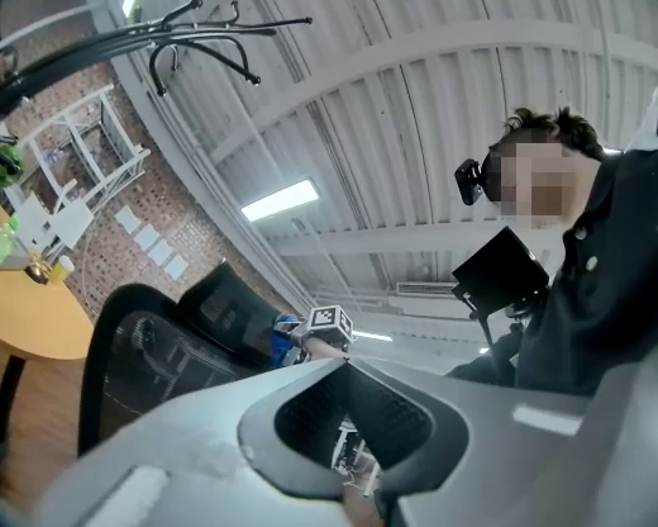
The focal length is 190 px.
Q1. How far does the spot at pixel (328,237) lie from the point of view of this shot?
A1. I'd estimate 271.0cm.

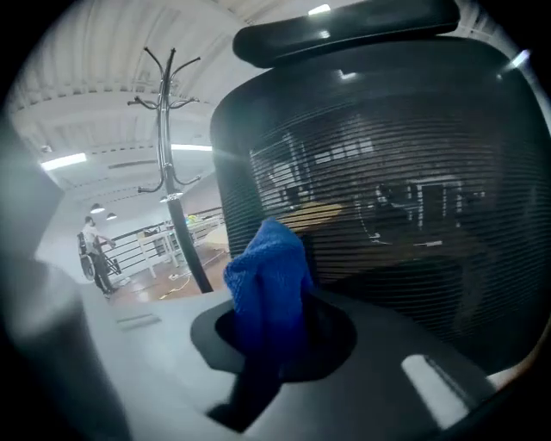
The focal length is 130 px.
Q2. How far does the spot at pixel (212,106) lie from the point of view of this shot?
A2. I'd estimate 194.6cm.

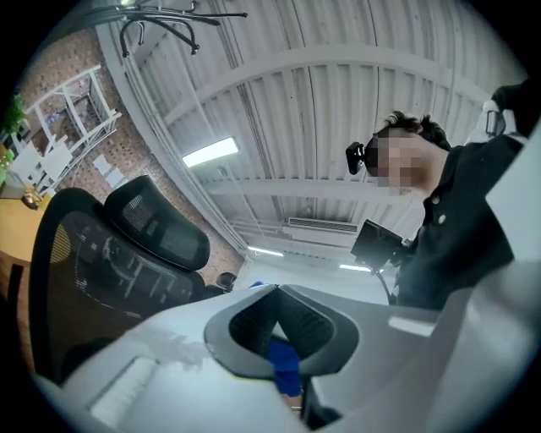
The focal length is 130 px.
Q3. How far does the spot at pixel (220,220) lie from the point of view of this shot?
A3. I'd estimate 331.4cm.

